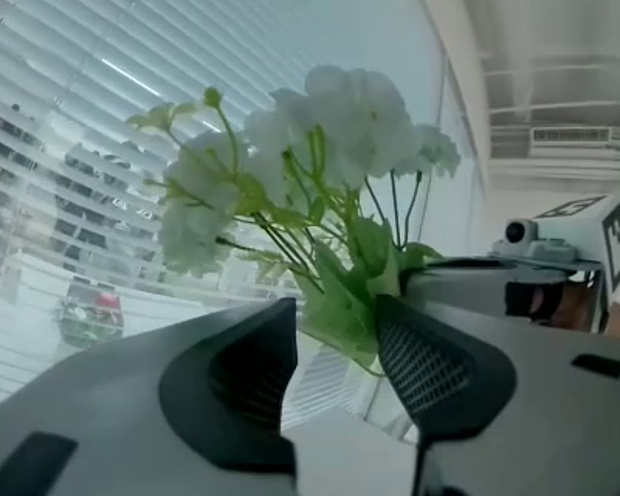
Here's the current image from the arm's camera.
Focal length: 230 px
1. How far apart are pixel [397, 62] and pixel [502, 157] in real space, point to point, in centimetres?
318.7 centimetres.
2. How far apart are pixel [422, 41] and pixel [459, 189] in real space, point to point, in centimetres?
91.8 centimetres.
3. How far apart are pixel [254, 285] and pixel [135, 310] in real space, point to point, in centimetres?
17.5 centimetres.
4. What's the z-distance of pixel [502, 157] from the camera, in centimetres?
245.2 centimetres.
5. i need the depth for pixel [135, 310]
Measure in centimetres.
27.4 centimetres.
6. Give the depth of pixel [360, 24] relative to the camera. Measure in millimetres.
383 millimetres.
